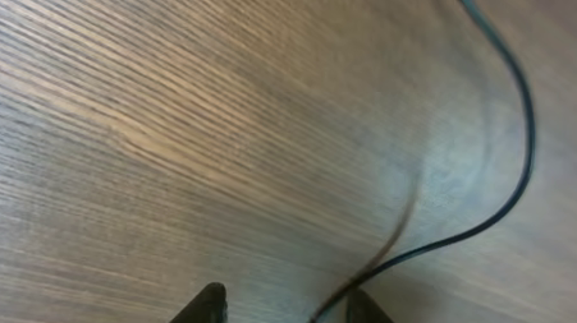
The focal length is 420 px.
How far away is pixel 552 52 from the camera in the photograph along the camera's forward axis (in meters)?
0.201

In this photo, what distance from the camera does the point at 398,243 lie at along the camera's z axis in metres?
0.227

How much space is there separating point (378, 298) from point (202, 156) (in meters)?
0.138

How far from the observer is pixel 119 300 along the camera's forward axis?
19.4 centimetres

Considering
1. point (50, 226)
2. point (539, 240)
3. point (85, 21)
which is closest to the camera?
point (85, 21)

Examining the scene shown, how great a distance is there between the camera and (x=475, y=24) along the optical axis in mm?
183

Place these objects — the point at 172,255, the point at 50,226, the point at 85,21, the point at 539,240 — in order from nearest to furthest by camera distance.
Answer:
the point at 85,21
the point at 50,226
the point at 172,255
the point at 539,240

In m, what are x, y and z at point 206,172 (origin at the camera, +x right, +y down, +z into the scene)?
(-0.035, 0.005, 0.178)

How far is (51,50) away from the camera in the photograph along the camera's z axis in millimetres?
143

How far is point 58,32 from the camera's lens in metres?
0.141

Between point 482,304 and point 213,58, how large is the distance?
9.31 inches

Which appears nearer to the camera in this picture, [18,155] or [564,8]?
[18,155]

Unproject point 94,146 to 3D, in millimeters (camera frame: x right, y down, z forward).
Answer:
(-75, -6, 161)

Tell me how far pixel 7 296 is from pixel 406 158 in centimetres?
19.0

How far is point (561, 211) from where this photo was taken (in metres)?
0.255

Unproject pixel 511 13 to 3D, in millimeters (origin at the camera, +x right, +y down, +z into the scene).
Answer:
(101, -67, 186)

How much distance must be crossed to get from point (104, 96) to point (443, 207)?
17.5 cm

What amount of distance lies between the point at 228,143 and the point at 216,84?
0.026m

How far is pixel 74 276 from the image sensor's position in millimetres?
182

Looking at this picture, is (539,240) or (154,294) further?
(539,240)

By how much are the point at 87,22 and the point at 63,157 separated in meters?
0.052

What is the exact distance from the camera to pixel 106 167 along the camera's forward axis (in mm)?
166
